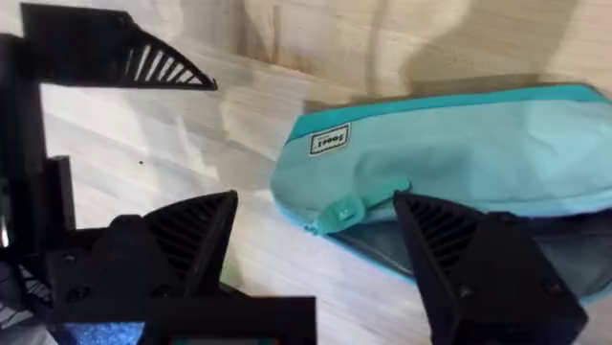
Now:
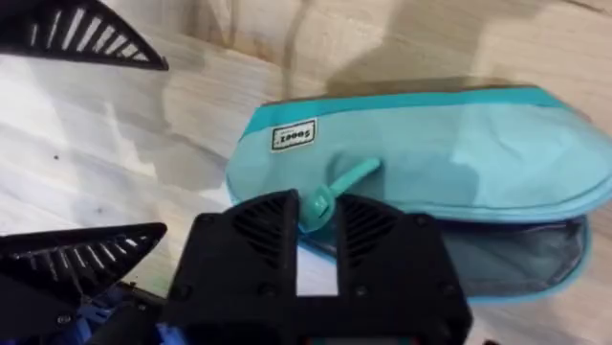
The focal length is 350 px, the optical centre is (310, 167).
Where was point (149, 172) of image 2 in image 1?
[213, 174]
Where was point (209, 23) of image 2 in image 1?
[256, 42]
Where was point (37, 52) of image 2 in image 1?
[115, 85]
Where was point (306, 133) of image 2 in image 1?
[340, 137]
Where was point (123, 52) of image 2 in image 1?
[181, 78]
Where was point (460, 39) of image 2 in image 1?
[492, 41]
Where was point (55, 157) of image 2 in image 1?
[141, 162]
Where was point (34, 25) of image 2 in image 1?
[113, 63]
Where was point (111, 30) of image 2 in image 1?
[171, 61]
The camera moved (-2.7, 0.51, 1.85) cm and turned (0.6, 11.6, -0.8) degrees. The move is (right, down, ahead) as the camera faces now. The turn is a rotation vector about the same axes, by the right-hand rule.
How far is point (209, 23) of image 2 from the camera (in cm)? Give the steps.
Same point in image 1: (256, 42)
Lens distortion: small
With the camera's turn undone = (256, 42) rotated by (-0.6, -11.6, 0.8) degrees = (182, 38)
Shift in x = 182 − 209 = -27 px
Pixels from centre = 182 − 310 = -128 px
Depth = (focal length × move right − pixels from centre × move ahead) / shift = (350 × (-2.7) − (-128) × 1.85) / (-27) = (-945 − (-236.8)) / (-27) = -708.2 / (-27) = 26.2 cm
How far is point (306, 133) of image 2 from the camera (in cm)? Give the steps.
Same point in image 1: (340, 137)
Lens distortion: small
With the camera's turn undone = (340, 137) rotated by (-0.6, -11.6, 0.8) degrees = (269, 141)
Shift in x = 269 − 306 = -37 px
Pixels from centre = 269 − 310 = -41 px
Depth = (focal length × move right − pixels from centre × move ahead) / shift = (350 × (-2.7) − (-41) × 1.85) / (-37) = (-945 − (-75.85)) / (-37) = -869.15 / (-37) = 23.5 cm
